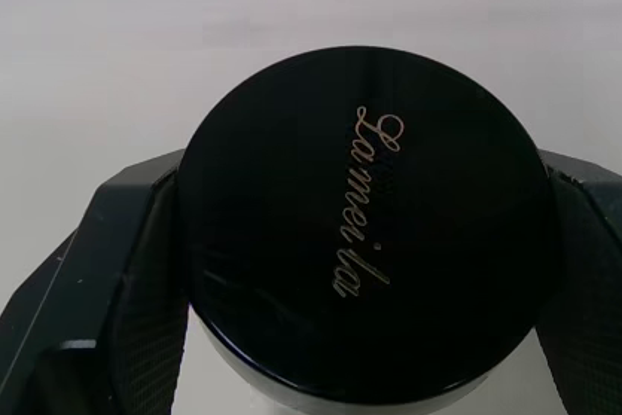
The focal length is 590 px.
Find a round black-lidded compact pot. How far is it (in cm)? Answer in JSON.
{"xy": [365, 219], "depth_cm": 7.4}
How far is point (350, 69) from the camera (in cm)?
8.4
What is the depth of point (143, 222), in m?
0.07
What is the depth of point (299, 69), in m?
0.08
